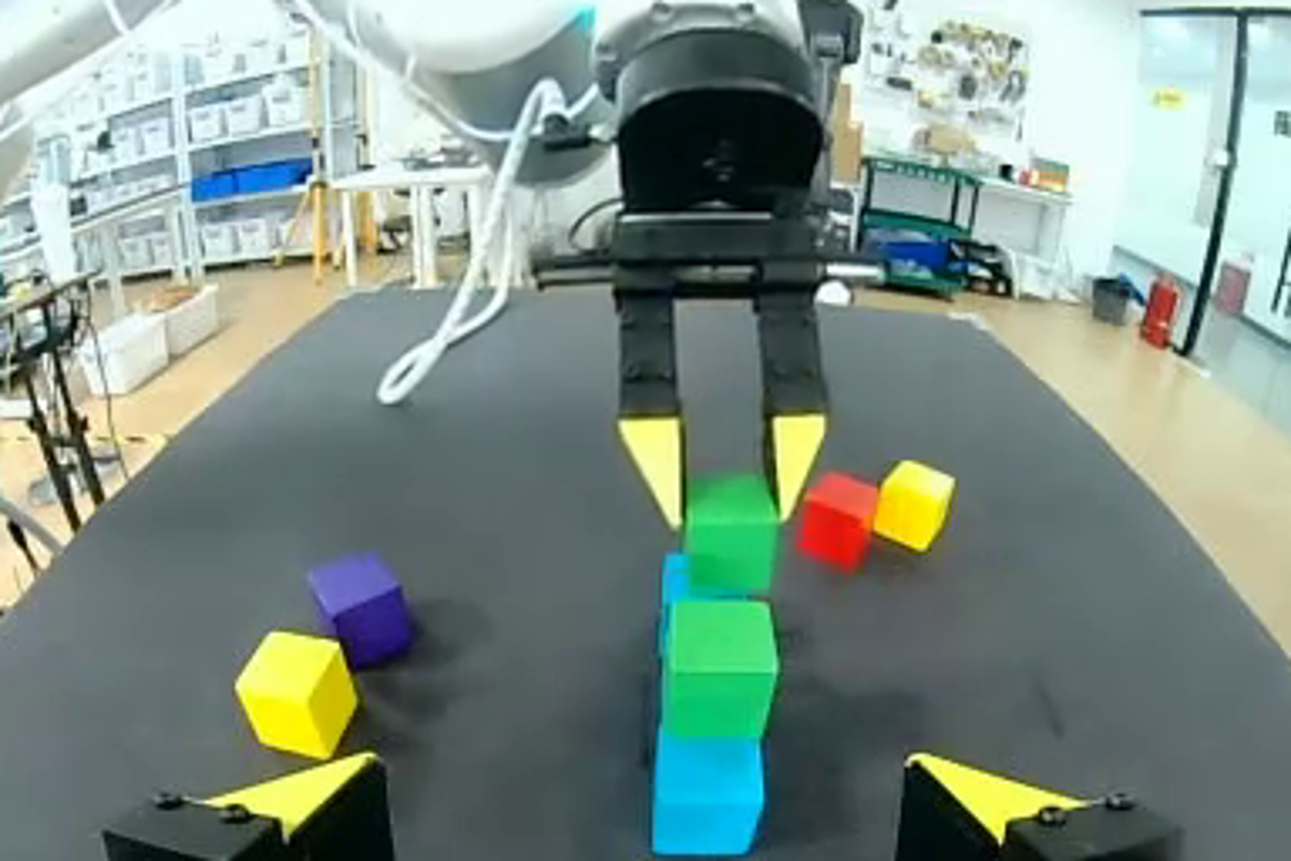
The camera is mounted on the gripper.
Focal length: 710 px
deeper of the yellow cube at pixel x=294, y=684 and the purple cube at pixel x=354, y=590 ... purple cube
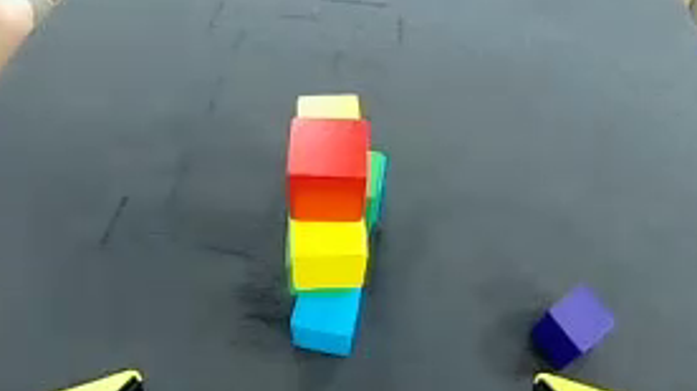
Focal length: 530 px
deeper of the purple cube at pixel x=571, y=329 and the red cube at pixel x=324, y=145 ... purple cube
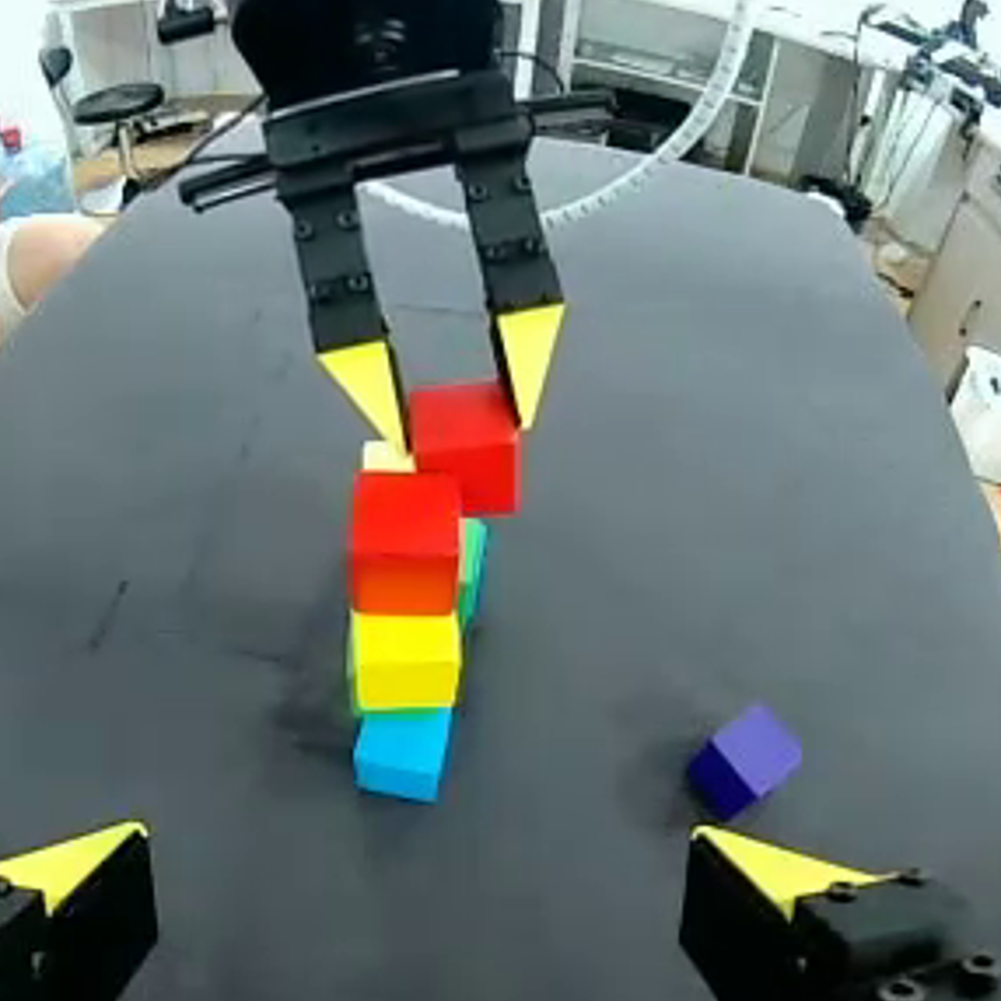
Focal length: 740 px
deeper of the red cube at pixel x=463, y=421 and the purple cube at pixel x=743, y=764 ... purple cube
